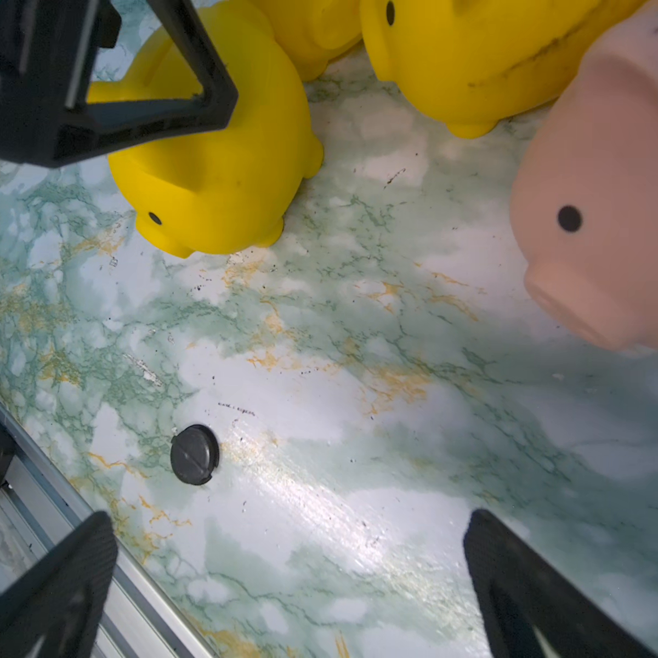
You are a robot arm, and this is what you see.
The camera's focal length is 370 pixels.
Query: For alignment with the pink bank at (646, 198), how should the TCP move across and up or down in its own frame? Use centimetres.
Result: 9.3 cm right, 7.2 cm up
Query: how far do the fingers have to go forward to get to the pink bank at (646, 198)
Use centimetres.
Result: ~3.5 cm
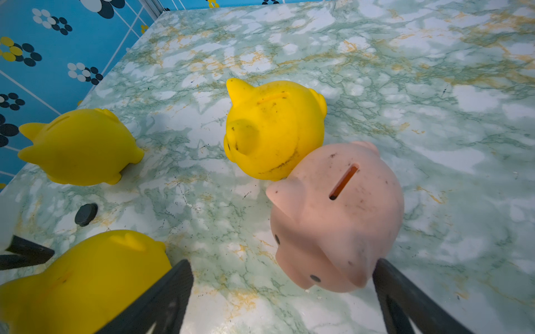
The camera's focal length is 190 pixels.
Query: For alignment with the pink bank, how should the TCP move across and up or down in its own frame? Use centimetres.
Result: 3.7 cm right, 0.7 cm up
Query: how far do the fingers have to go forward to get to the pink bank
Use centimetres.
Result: ~3.2 cm
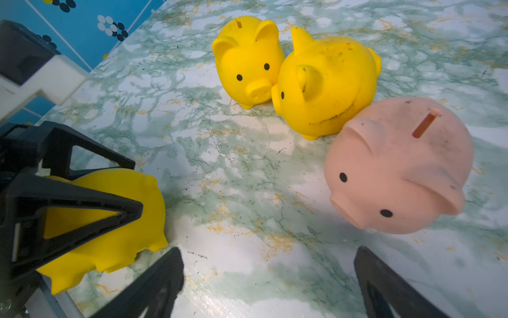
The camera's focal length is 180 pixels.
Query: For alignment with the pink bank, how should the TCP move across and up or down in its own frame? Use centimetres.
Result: 9.1 cm right, 2.8 cm up
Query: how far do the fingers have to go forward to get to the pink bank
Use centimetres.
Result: ~4.3 cm
